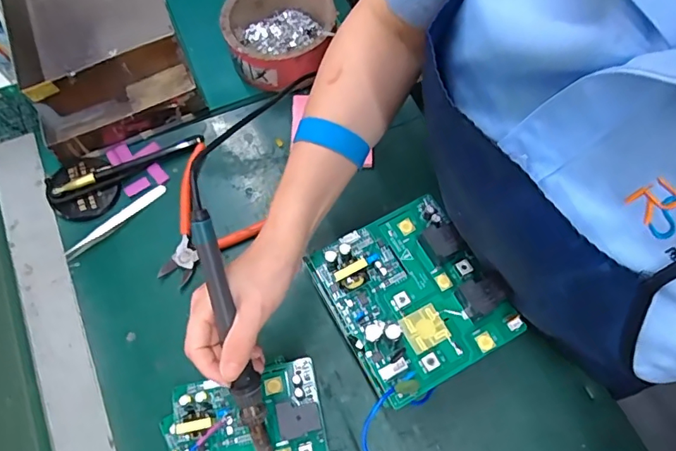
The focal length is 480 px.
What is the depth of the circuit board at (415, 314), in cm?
35.8
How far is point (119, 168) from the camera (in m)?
0.489
